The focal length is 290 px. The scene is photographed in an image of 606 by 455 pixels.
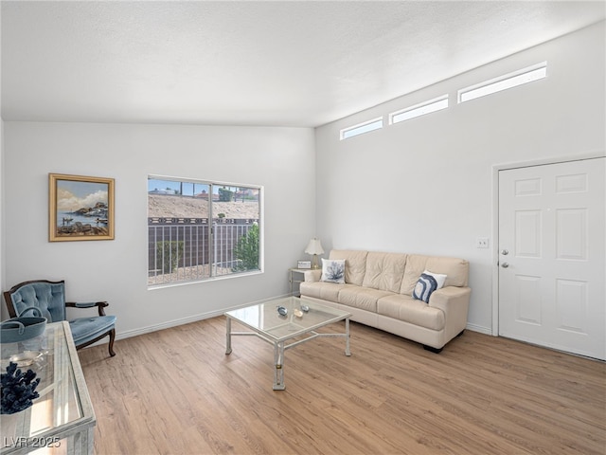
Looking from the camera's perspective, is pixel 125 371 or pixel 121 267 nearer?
pixel 125 371

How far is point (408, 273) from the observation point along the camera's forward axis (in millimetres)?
3777

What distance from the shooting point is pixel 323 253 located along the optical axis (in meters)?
5.15

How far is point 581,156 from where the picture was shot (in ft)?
9.09

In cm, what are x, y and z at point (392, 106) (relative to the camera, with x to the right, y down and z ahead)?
(130, -175, 421)

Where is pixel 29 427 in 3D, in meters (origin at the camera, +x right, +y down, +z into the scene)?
(-0.82, 0.60, 0.87)

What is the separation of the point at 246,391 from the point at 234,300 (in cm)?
214

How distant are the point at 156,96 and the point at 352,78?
2.00 metres

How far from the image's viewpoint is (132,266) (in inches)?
136

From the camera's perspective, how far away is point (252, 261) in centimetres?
472

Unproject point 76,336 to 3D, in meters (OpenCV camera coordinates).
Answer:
(-1.98, 0.95, 2.53)

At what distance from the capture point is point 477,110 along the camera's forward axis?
343cm

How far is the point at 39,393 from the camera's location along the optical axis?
1028 mm

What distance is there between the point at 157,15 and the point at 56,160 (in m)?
2.21

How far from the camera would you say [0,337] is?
1.32 m

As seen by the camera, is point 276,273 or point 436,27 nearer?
point 436,27

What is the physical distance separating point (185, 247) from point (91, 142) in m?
1.62

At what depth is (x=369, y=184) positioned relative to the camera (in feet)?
15.0

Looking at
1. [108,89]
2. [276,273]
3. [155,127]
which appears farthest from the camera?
[276,273]

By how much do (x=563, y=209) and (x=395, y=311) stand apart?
1.96m

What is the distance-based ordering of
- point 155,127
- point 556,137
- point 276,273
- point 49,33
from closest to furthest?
1. point 49,33
2. point 556,137
3. point 155,127
4. point 276,273

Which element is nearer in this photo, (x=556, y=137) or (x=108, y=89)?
(x=108, y=89)

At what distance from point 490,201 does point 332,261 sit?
7.04 feet
